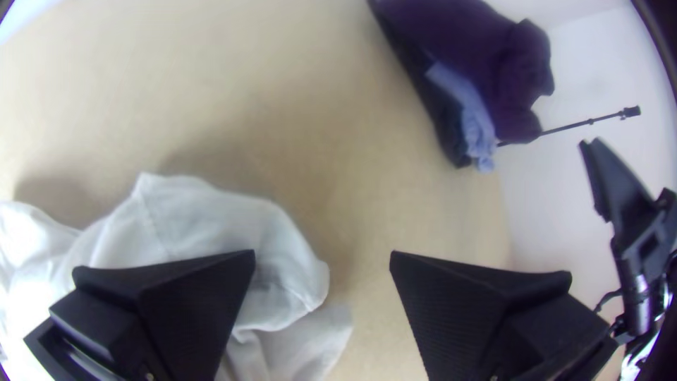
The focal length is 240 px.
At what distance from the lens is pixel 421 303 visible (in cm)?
8.2

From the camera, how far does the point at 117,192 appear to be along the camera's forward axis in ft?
0.41

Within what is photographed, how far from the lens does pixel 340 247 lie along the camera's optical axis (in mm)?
201

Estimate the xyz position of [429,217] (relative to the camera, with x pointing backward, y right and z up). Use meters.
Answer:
(-0.262, 0.125, -0.026)

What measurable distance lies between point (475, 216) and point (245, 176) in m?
0.34

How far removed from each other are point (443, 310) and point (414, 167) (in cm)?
21.5

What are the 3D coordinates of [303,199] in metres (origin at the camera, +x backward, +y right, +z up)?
(-0.191, -0.014, -0.003)

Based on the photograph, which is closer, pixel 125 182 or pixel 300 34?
pixel 125 182

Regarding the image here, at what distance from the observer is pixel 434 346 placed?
70 millimetres

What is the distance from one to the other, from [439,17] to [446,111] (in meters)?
0.12

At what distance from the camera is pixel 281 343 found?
0.487ft

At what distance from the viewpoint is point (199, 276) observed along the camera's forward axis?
0.07 metres

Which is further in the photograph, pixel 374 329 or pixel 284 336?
pixel 374 329

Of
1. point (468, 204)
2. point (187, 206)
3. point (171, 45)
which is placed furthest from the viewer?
point (468, 204)

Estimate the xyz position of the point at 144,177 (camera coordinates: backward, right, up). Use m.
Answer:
(-0.117, -0.105, 0.011)

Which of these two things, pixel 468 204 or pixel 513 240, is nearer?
pixel 468 204

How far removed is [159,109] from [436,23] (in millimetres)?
304

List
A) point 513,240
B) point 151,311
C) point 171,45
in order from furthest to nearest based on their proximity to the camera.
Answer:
point 513,240
point 171,45
point 151,311

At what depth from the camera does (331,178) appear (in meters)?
0.21

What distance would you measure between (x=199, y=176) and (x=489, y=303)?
173 mm

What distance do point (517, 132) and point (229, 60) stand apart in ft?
1.11

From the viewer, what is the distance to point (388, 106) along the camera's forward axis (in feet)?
0.84

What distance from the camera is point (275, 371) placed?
142mm
